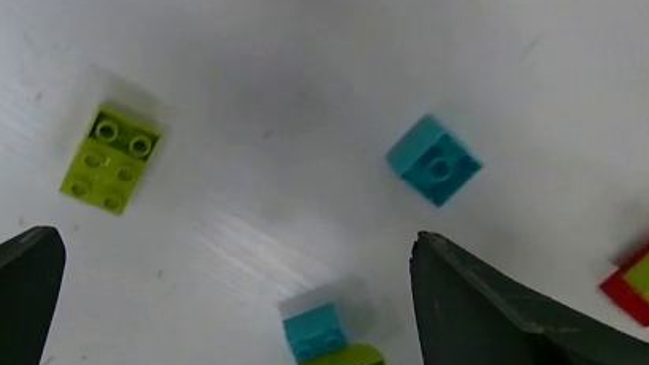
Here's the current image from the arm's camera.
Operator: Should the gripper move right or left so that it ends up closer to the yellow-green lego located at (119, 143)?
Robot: left
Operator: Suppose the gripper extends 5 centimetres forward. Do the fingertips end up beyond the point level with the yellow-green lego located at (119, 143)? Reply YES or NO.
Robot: NO
